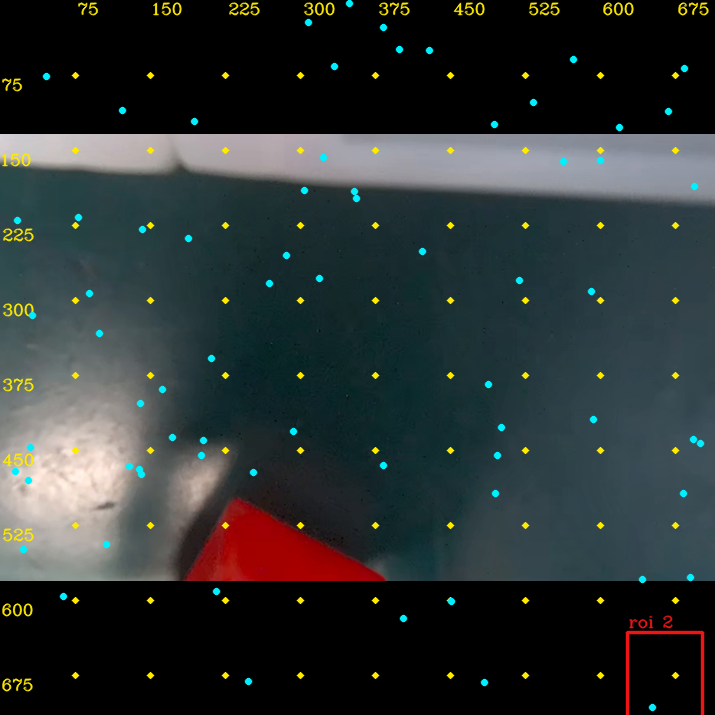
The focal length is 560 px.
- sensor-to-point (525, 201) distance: 9 cm
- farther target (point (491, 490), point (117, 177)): Point (491, 490)
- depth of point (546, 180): 9 cm
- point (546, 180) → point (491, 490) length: 5 cm
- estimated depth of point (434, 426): 10 cm
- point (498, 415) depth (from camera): 10 cm
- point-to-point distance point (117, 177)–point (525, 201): 6 cm
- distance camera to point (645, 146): 9 cm
